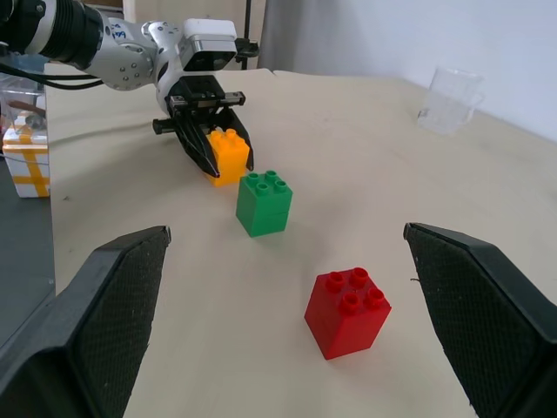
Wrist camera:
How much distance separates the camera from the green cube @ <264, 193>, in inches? roughly 9.9 in
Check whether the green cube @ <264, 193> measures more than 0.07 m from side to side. no
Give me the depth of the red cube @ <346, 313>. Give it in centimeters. roughly 17.3 cm
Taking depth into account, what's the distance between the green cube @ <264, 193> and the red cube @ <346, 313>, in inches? roughly 4.3 in
